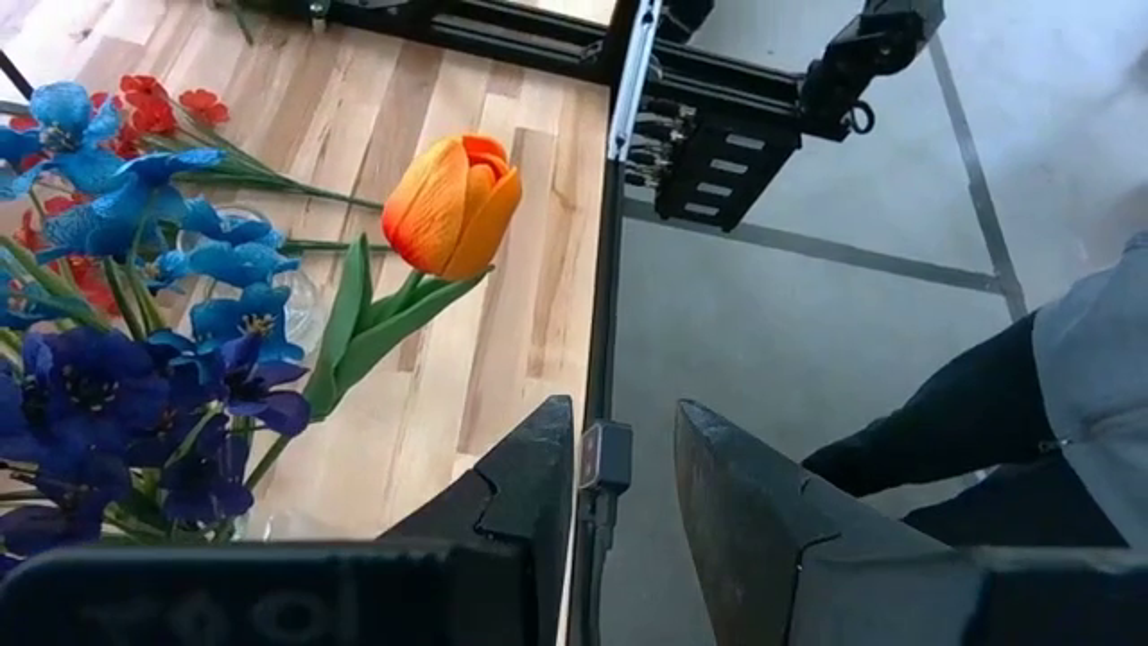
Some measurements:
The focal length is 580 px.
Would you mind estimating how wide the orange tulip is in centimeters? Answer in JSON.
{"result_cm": 3.2}
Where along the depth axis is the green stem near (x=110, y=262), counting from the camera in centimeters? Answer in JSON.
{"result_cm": 18.0}
